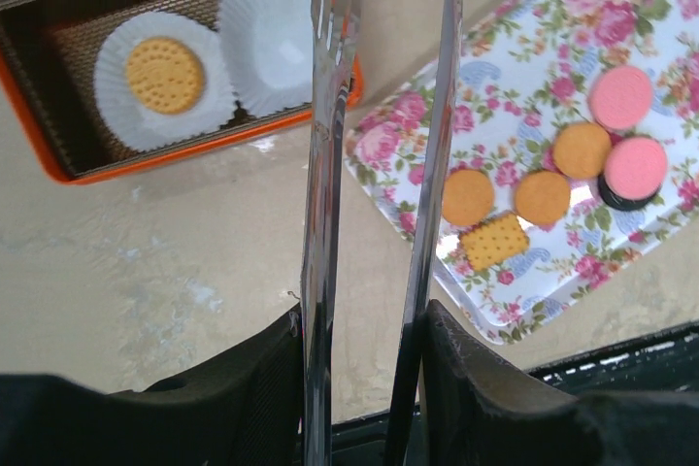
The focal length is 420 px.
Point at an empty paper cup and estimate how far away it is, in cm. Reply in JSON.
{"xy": [269, 49], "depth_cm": 28.2}
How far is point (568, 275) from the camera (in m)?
0.339
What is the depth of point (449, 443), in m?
0.081
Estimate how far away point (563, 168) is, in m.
0.306
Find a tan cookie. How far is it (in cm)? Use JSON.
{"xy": [163, 74], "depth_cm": 27.4}
